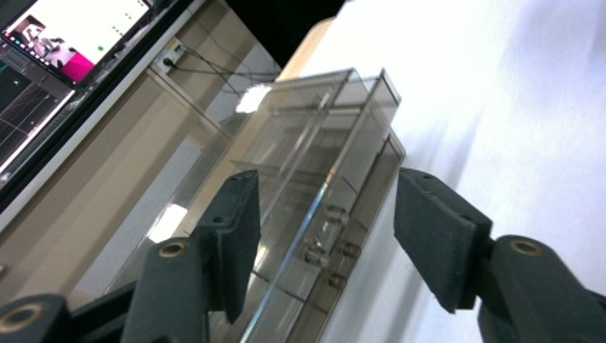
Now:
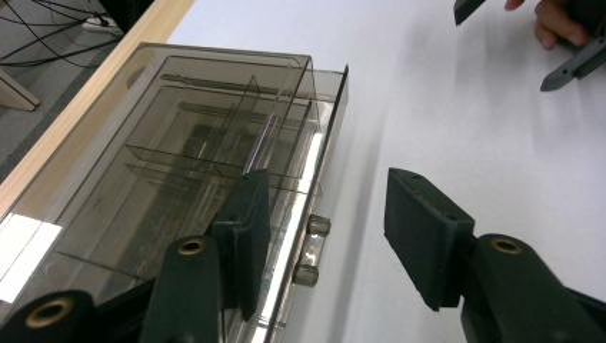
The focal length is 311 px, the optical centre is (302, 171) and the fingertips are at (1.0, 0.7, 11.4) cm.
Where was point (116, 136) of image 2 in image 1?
[225, 155]
